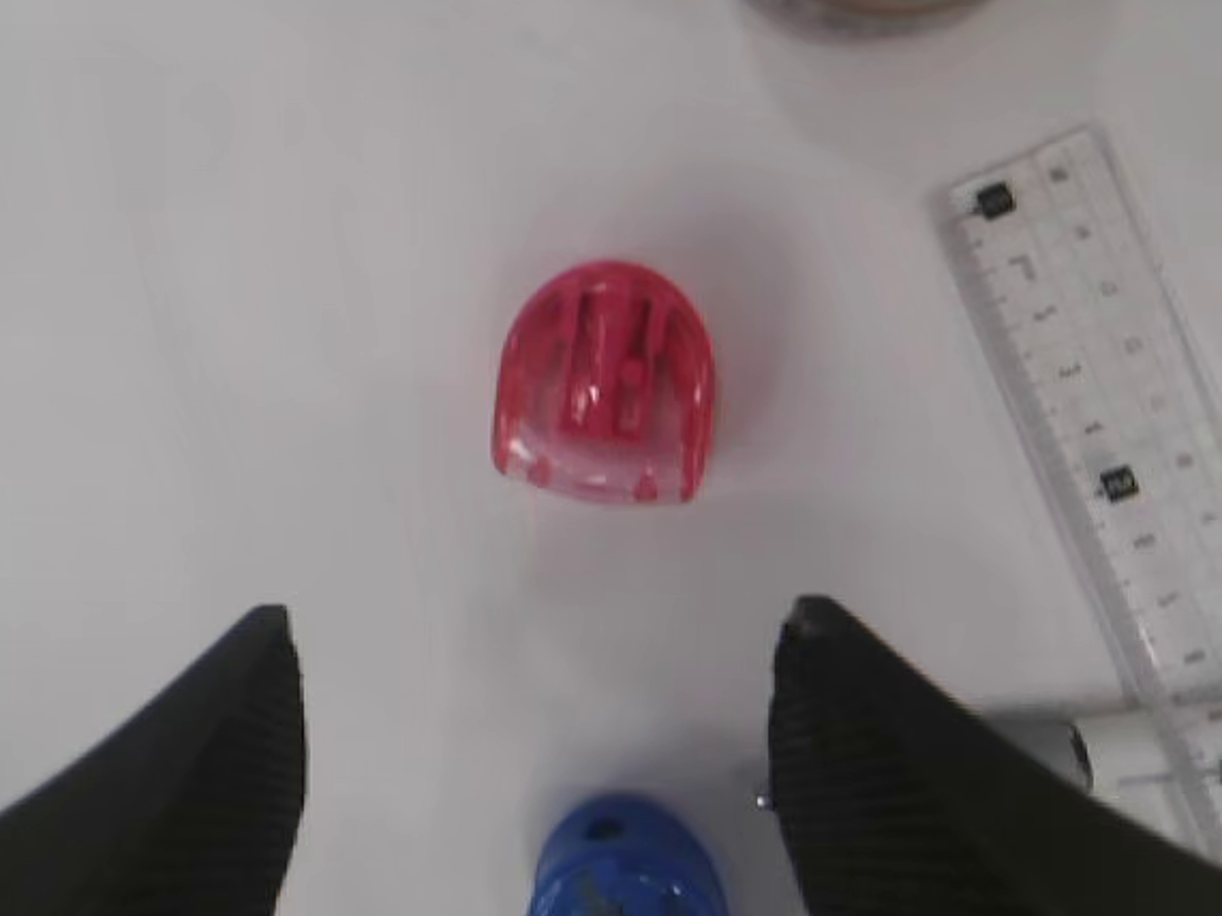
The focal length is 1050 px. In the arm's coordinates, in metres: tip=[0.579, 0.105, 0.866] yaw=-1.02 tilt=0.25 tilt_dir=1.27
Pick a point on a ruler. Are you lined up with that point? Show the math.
Ruler: at (1105, 386)
Where the gripper would land: (582, 482)
Error right in the picture ~ 0.086 m
Error up in the picture ~ 0.016 m
Picture right, in the arm's axes = (cos(yaw), sin(yaw)) = (cos(-1.02), sin(-1.02)) = (0.523, -0.852)
Picture up, in the arm's axes = (-sin(yaw), cos(yaw)) = (0.852, 0.523)
Move = error right * picture right + error up * picture up = 0.086 * (0.523, -0.852) + 0.016 * (0.852, 0.523) = (0.059, -0.065) m
Target = tip + move = (0.579, 0.105) + (0.059, -0.065) = (0.638, 0.040) m
Distance to move = sqrt(0.059**2 + (-0.065)**2) = 0.088 m
Lined up (within 0.02 m)? 0.088 >= 0.02, so no
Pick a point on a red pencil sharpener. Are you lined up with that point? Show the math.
Red pencil sharpener: at (606, 371)
Where the gripper would land: (582, 482)
Error right in the picture ~ 0.003 m
Error up in the picture ~ 0.019 m
Picture right, in the arm's axes = (cos(yaw), sin(yaw)) = (cos(-1.02), sin(-1.02)) = (0.523, -0.852)
Picture up, in the arm's axes = (-sin(yaw), cos(yaw)) = (0.852, 0.523)
Move = error right * picture right + error up * picture up = 0.003 * (0.523, -0.852) + 0.019 * (0.852, 0.523) = (0.018, 0.007) m
Target = tip + move = (0.579, 0.105) + (0.018, 0.007) = (0.597, 0.112) m
Distance to move = sqrt(0.018**2 + 0.007**2) = 0.019 m
Lined up (within 0.02 m)? 0.019 < 0.02, so yes
